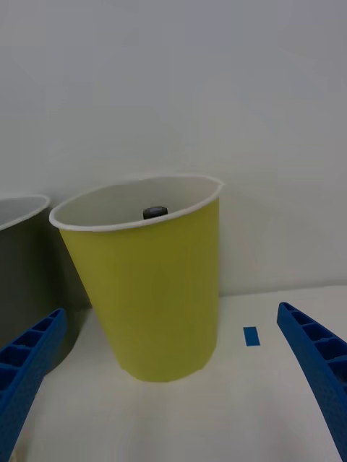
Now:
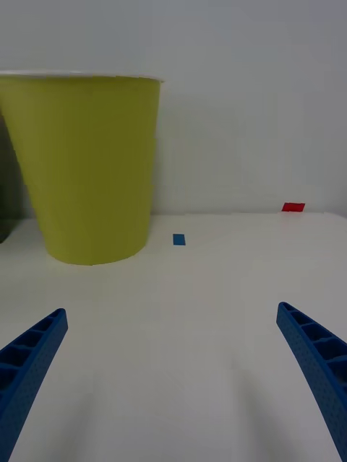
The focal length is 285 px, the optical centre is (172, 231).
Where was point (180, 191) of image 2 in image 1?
[244, 271]
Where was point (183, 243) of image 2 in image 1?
[257, 342]
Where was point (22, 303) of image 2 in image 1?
[100, 444]
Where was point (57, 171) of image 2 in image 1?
[124, 305]
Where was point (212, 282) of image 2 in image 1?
[301, 411]
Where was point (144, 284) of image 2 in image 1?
[222, 413]
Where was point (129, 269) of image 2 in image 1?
[203, 388]
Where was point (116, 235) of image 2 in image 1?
[187, 352]
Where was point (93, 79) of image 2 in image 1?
[155, 226]
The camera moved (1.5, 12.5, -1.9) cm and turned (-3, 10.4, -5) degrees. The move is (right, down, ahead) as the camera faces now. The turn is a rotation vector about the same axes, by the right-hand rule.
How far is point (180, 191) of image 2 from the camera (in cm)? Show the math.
Same point in image 1: (244, 271)
Lens distortion: small
With the camera's turn undone = (244, 271) rotated by (3, -10.4, 5) degrees = (188, 259)
Disparity in y = 259 - 191 = 68 px
Pixels from centre = 259 - 231 = 28 px
Depth = (focal length * move down - pixels from centre * move ahead) / disparity = (285 * 12.5 - 28 * (-1.9)) / 68 = (3562.5 - (-53.2)) / 68 = 3615.7 / 68 = 53.2 cm
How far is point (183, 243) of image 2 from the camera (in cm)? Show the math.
Same point in image 1: (257, 342)
Lens distortion: small
With the camera's turn undone = (257, 342) rotated by (3, -10.4, 5) degrees = (193, 326)
Disparity in y = 326 - 243 = 83 px
Pixels from centre = 326 - 231 = 95 px
Depth = (focal length * move down - pixels from centre * move ahead) / disparity = (285 * 12.5 - 95 * (-1.9)) / 83 = (3562.5 - (-180.5)) / 83 = 3743 / 83 = 45.1 cm
